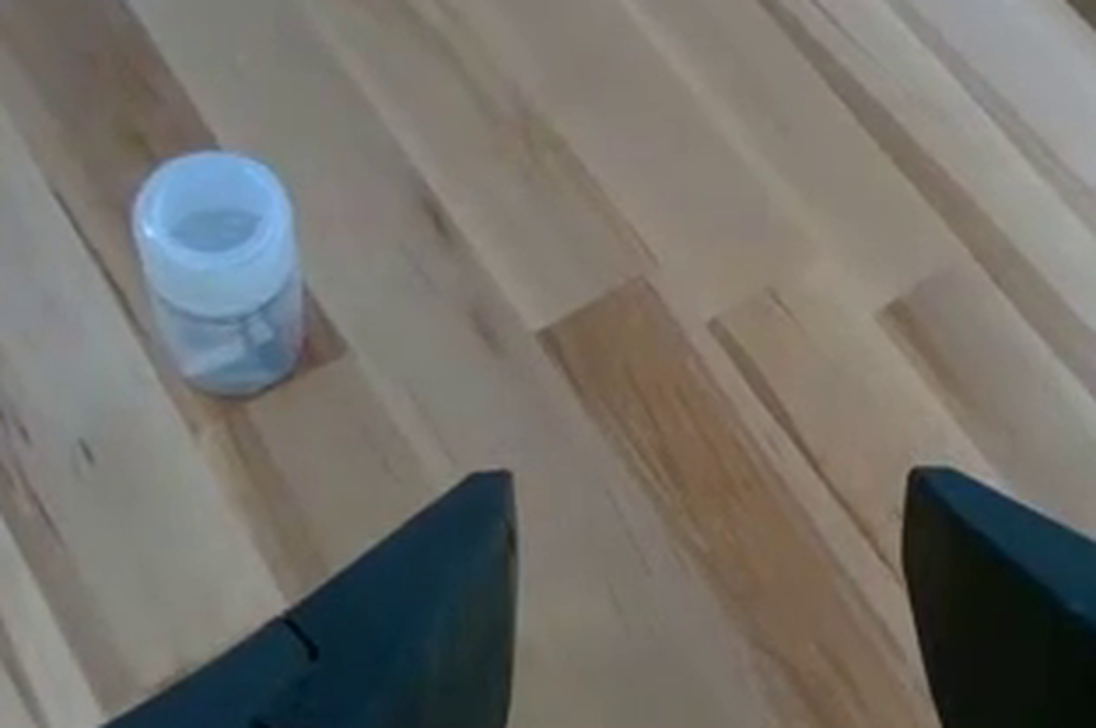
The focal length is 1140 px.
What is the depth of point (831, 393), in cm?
31.8
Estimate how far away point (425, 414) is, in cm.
28.9
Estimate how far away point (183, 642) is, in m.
0.252
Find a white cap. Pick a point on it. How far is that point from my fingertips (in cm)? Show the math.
Where the fingertips would meet: at (732, 518), depth: about 10.9 cm
White cap: at (229, 278), depth: about 23.4 cm
Ahead = object depth - fingertip depth = 23.4 - 10.9 = 12.5 cm
Right of the fingertips: about -9.2 cm
Down from the fingertips: about -2.8 cm
Distance = sqrt(ahead^2 + right^2 + down^2) = sqrt(12.5^2 + (-9.2)^2 + (-2.8)^2) = 15.8 cm
